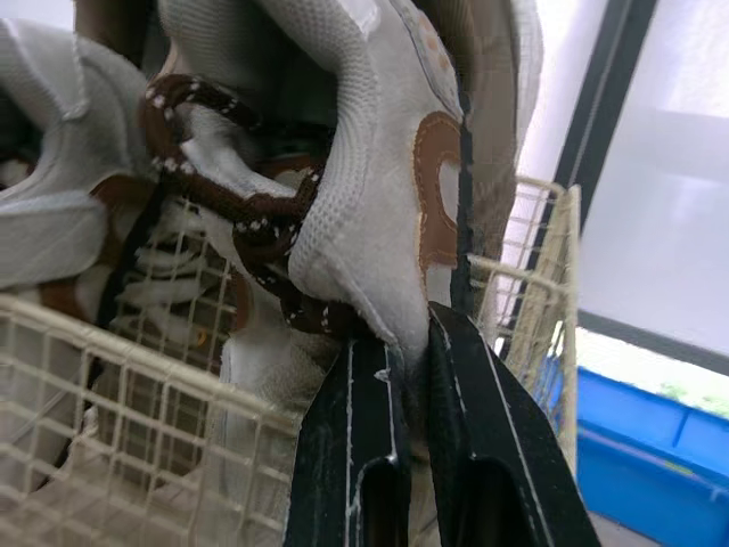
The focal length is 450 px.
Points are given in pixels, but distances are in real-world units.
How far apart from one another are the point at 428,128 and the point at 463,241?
40mm

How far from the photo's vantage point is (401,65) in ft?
0.270

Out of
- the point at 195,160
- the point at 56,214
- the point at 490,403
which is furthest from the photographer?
the point at 56,214

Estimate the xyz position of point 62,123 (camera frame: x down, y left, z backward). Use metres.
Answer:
(-0.043, 0.085, -0.125)

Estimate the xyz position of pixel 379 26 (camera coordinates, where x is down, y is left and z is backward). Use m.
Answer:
(-0.043, -0.003, -0.077)

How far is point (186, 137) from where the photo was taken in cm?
9.9

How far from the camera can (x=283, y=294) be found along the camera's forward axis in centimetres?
8.4

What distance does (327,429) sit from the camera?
0.063 m

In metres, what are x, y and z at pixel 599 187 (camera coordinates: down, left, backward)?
(-0.138, -0.375, -0.704)

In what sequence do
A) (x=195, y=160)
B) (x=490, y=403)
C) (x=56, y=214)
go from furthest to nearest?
(x=56, y=214) > (x=195, y=160) > (x=490, y=403)

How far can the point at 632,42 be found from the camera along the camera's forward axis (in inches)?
25.91

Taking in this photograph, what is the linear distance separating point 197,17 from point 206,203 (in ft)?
0.127

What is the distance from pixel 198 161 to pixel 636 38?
2.577 ft

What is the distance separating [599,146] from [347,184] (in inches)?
29.48

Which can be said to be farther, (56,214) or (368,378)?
(56,214)

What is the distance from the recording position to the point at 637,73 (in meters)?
0.665

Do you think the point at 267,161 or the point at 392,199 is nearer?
the point at 392,199

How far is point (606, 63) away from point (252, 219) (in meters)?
0.768

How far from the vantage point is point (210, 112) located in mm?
104

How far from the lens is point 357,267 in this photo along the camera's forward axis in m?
0.071

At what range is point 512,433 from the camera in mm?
62

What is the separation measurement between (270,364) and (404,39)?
0.077m

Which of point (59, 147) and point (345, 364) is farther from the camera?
point (59, 147)
